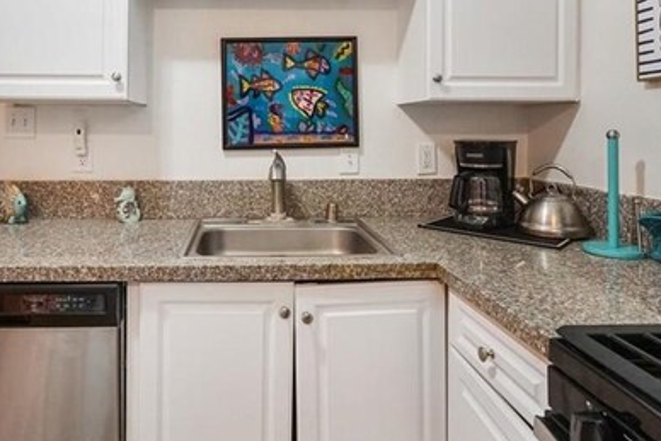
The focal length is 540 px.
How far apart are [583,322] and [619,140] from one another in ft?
2.82

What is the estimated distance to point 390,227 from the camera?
190 centimetres

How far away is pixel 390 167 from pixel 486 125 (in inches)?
16.2

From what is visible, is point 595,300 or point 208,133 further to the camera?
point 208,133

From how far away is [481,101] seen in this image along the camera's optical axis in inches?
71.9

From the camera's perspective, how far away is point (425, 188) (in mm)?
2130

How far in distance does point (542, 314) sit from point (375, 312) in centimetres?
48

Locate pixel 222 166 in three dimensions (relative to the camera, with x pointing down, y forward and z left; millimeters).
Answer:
(-210, 2013, 417)

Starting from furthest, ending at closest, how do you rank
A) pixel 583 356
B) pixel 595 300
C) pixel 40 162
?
1. pixel 40 162
2. pixel 595 300
3. pixel 583 356

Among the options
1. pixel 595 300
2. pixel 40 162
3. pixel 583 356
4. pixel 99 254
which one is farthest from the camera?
pixel 40 162

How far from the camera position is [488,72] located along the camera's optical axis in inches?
70.5

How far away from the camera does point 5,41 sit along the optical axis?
151 cm

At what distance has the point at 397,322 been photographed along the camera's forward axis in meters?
1.44

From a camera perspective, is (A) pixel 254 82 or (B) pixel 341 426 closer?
(B) pixel 341 426

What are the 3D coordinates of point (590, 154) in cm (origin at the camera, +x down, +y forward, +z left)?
(-22, 184, -82)

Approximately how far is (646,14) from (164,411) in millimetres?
1647

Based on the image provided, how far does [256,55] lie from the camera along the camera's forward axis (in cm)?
197

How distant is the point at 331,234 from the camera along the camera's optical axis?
196 centimetres

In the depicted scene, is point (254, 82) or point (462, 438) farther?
point (254, 82)

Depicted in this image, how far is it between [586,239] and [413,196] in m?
0.61

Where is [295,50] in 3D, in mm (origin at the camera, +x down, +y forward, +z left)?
(-649, 1996, 135)

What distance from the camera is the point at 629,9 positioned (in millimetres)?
1620

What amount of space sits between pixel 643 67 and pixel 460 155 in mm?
566
